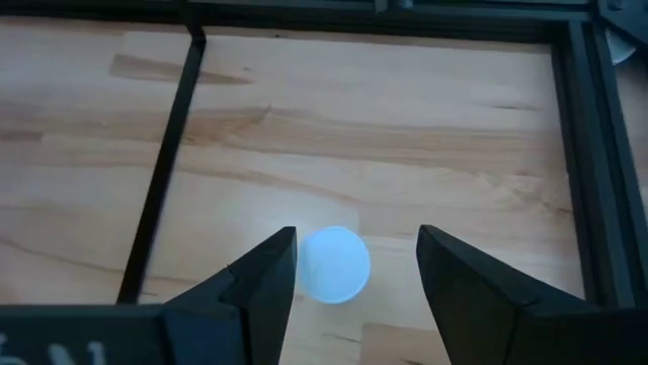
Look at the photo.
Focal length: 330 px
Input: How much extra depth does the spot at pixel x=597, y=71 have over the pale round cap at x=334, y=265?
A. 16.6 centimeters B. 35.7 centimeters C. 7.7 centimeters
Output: C
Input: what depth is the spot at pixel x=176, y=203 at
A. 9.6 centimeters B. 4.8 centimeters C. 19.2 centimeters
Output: C
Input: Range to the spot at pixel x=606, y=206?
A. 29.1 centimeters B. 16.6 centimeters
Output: B
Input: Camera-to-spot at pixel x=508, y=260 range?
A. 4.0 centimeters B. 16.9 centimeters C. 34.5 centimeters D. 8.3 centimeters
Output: B
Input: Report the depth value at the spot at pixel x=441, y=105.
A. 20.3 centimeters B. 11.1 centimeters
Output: A
